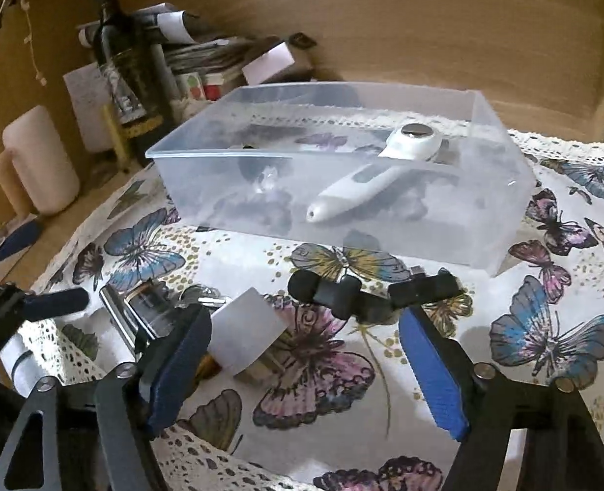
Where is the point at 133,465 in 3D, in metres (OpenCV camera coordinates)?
(-0.035, 0.047, 0.044)

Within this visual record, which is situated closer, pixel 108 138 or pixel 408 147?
pixel 408 147

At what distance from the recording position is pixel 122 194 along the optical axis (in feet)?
1.027

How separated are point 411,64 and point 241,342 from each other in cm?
39.2

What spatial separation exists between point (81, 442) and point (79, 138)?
474 millimetres

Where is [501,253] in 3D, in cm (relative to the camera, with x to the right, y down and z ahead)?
(12.4, 0.6, 16.1)

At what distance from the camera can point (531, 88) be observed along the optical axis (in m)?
0.281

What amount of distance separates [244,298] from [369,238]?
0.092m

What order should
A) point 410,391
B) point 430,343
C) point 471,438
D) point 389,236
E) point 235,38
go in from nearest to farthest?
point 471,438
point 430,343
point 410,391
point 389,236
point 235,38

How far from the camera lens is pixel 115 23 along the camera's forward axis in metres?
0.240

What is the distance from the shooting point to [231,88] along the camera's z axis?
0.354m

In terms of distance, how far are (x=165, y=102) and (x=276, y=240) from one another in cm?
27.4

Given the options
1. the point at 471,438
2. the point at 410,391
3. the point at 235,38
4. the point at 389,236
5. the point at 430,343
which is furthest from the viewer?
the point at 235,38

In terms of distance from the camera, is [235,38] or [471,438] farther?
[235,38]

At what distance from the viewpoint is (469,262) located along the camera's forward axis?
17.6cm

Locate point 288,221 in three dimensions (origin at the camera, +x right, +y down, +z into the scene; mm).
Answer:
(-9, -16, 205)

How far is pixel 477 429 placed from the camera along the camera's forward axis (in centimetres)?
5.1

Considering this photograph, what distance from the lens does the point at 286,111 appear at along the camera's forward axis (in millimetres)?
337

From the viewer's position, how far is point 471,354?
139mm

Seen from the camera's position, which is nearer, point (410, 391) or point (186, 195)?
point (410, 391)

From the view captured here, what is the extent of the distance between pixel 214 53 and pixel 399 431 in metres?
0.404

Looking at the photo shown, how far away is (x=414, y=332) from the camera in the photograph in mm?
96

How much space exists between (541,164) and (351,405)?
316mm
